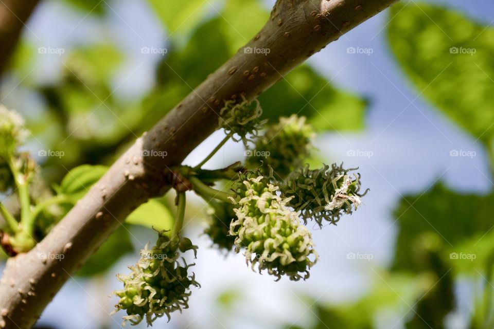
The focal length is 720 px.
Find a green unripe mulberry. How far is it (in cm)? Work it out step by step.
Pixel: (271, 232)
Edges: (242, 182), (301, 278)
Size in the image = sqrt((301 - 242)**2 + (278 - 182)**2) = 113 px
Real size ~ 1.8 cm
Distance from the camera = focal length * real size / size in the image = 720 * 1.8 / 113 = 11.5 cm
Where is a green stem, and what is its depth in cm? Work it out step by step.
Pixel: (23, 199)
Edges: (11, 159), (31, 234)
Size in the image = sqrt((31 - 11)**2 + (234 - 159)**2) = 78 px
Real size ~ 1.5 cm
Distance from the camera = focal length * real size / size in the image = 720 * 1.5 / 78 = 13.8 cm
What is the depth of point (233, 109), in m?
0.125
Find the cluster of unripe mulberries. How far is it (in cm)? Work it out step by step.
Pixel: (247, 210)
Edges: (124, 317), (313, 148)
Size in the image = sqrt((313 - 124)**2 + (317 - 148)**2) = 254 px
Real size ~ 4.3 cm
Distance from the camera = focal length * real size / size in the image = 720 * 4.3 / 254 = 12.2 cm
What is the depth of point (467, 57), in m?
0.184
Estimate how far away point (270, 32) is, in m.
0.123
